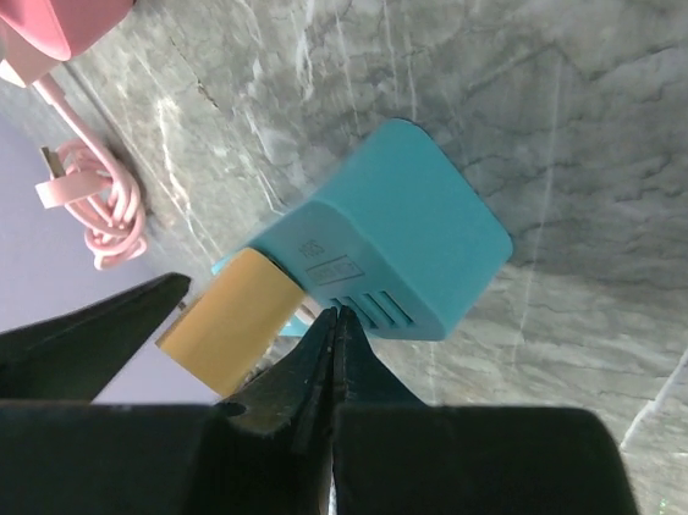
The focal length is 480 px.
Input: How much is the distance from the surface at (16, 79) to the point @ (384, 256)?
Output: 233 mm
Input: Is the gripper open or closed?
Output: It is at least partly open, as its black fingers are spread apart.
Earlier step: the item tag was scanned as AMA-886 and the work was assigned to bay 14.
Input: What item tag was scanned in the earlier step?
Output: The scanned item tag was AMA-886.
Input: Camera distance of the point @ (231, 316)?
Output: 149 mm
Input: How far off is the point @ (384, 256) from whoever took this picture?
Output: 107 mm
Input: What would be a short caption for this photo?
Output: Teal plastic object on grey marbled surface
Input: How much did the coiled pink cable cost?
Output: I can't tell what the cable cost from a photo.
